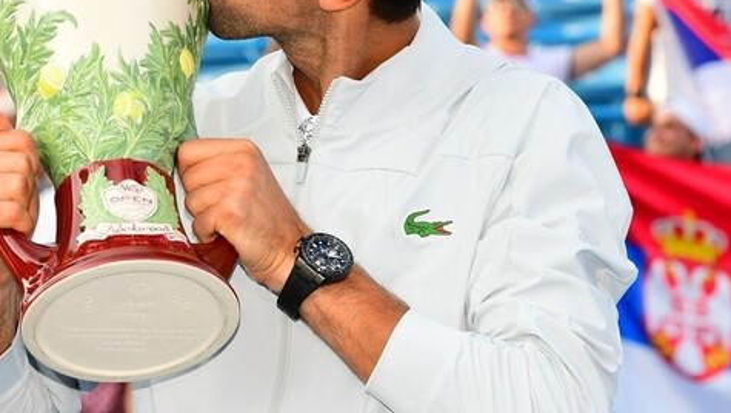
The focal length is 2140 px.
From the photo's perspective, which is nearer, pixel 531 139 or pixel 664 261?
pixel 531 139

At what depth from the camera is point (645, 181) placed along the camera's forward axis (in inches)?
251

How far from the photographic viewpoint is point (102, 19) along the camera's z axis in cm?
210

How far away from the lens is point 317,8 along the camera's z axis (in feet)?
7.26

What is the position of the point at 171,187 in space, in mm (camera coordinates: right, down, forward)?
(-189, -19, 2083)

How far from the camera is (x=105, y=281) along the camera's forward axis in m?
1.98

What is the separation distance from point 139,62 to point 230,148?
13 centimetres

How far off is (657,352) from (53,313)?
445 cm

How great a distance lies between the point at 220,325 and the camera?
2031 millimetres

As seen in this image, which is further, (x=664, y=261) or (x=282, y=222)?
(x=664, y=261)

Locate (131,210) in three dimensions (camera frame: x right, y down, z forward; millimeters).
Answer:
(-222, 4, 2028)

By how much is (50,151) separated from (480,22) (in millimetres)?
7778

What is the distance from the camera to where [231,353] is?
224 centimetres

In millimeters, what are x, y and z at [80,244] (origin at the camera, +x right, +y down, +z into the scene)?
(-268, 36, 2016)

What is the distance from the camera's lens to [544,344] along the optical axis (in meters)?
2.06

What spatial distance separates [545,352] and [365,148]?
318 mm

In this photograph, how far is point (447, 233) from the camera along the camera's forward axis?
7.15 ft

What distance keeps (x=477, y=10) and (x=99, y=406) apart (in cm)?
451

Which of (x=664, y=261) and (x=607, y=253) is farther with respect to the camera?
(x=664, y=261)

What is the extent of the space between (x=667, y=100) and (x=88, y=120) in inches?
223

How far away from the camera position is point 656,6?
25.3 feet
